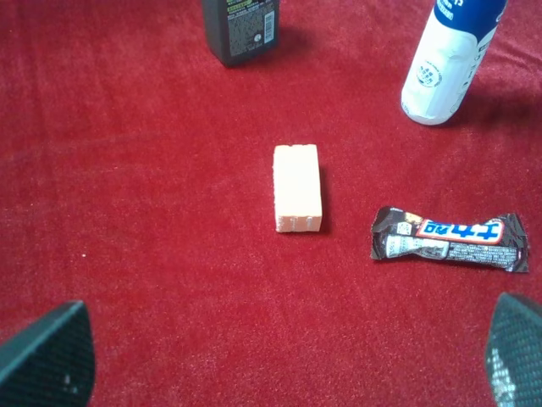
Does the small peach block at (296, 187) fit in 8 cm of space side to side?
yes
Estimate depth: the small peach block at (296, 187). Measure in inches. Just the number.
15.4
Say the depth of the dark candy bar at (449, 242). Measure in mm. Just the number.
375
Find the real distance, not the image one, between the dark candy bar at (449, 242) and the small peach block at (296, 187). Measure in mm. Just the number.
117
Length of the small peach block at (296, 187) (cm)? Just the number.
7.0
